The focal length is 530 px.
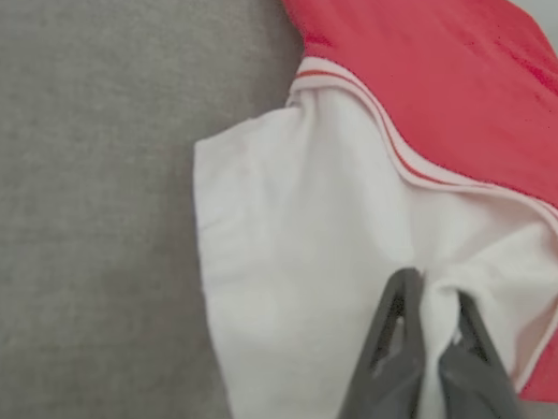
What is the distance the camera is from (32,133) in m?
0.16

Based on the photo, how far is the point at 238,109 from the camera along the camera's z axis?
0.655 feet

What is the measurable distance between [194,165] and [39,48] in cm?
5.4

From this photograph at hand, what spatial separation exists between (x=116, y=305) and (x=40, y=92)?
65 mm

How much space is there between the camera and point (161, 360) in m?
0.15

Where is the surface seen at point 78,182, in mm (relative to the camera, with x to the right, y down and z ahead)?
(-52, -7, 161)

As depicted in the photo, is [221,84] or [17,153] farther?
[221,84]

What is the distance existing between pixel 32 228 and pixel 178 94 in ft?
0.21

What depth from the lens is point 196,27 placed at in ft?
0.69

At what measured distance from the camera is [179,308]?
157 millimetres

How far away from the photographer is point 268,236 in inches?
6.17

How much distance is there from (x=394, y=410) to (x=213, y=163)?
4.69 inches

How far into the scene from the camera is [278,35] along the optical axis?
0.23 m

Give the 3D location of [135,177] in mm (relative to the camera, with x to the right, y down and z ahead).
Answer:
(-40, -9, 169)

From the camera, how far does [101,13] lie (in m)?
0.19

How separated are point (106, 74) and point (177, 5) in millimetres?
46

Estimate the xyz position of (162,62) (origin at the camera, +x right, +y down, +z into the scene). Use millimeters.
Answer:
(-38, -49, 193)

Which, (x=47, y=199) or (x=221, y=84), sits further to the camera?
(x=221, y=84)

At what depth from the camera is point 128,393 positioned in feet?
0.47
